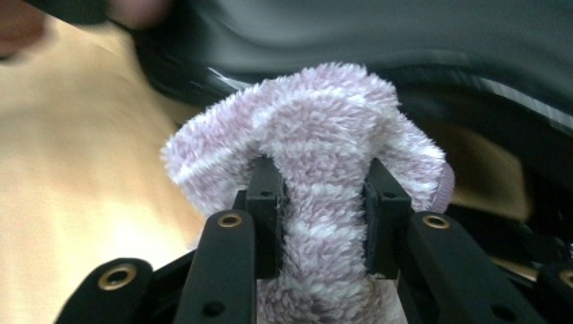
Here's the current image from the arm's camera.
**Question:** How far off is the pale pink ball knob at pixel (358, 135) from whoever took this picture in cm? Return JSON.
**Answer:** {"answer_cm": null}

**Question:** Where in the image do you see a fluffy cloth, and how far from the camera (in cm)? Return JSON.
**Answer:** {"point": [318, 155], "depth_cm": 8.9}

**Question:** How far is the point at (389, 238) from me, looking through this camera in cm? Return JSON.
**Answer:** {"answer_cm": 7.8}

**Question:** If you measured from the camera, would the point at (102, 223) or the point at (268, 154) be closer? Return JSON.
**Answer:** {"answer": "point at (268, 154)"}

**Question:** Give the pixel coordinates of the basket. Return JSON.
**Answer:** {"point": null}

